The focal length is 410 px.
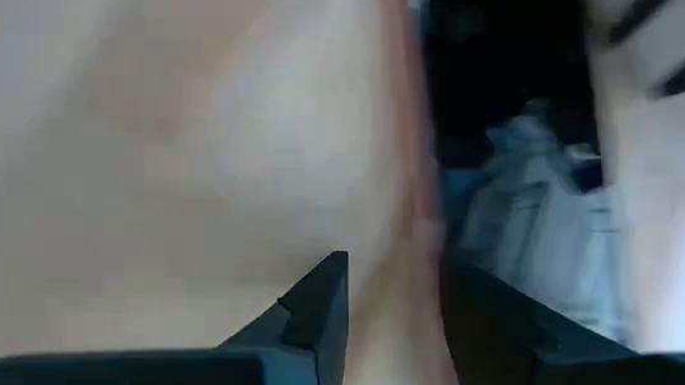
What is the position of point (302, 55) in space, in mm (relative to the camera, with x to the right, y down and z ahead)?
(-11, -38, 116)

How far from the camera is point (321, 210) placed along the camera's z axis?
0.371 ft

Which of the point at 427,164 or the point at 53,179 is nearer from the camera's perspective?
the point at 53,179

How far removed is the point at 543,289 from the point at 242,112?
10.7 centimetres

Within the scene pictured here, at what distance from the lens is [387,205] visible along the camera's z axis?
11.9cm

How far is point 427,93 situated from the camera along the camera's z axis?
126 millimetres

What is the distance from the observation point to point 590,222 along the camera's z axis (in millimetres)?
138

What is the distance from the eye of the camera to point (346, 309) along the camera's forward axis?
92 mm

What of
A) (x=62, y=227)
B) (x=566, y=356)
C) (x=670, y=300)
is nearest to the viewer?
(x=566, y=356)

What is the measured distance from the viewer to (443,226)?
0.12m

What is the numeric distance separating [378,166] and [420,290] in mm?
39

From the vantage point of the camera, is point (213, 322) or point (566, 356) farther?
point (213, 322)

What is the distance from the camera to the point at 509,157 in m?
0.13

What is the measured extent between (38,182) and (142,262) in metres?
0.03

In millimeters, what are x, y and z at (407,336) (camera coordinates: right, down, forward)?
(19, 42, 117)

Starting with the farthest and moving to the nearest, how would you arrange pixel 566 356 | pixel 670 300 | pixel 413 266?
pixel 670 300, pixel 413 266, pixel 566 356

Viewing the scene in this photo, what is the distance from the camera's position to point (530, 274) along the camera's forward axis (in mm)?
126

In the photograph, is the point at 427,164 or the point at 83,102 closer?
the point at 83,102

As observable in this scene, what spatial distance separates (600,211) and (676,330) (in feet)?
0.20

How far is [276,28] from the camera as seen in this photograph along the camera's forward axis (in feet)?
0.38

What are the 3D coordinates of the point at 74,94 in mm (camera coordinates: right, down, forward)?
(-63, -23, 99)

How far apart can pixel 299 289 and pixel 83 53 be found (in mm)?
77

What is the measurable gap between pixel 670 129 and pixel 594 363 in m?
0.16
